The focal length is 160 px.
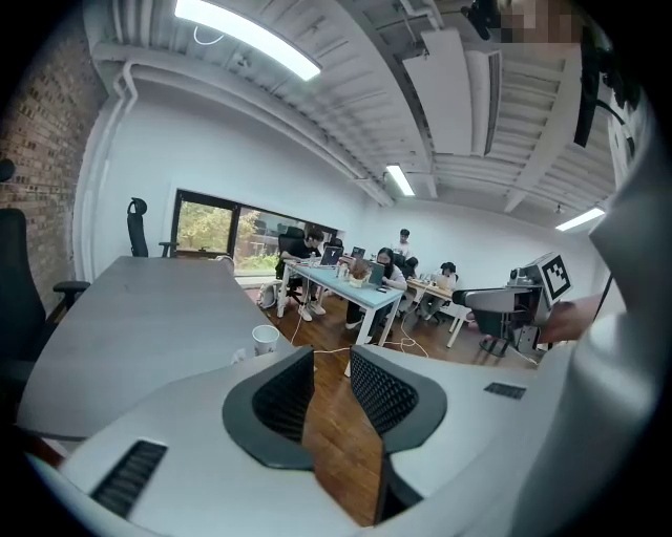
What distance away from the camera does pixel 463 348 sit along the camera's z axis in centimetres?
192.7

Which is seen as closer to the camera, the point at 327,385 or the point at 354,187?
the point at 327,385

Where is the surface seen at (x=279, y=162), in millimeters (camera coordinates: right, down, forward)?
(-865, -1670, 2228)

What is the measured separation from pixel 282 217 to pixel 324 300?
5.586 ft

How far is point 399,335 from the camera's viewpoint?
6.956ft

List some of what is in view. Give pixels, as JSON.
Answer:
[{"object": "cup", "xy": [265, 338]}]

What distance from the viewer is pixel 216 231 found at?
201.0cm

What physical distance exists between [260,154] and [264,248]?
1.542 m

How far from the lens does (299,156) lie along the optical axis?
2460 mm

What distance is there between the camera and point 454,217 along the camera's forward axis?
3.294m

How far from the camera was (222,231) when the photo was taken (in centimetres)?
207.3

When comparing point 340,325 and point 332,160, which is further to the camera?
point 332,160

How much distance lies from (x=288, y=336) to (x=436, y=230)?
3.984m

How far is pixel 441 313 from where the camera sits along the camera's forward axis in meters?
3.237

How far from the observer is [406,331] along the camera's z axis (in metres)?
2.245

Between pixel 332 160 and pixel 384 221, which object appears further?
pixel 384 221

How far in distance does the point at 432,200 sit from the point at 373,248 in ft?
6.722

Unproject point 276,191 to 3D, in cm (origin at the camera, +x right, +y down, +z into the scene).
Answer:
(-93.3, -121.5, 239.1)
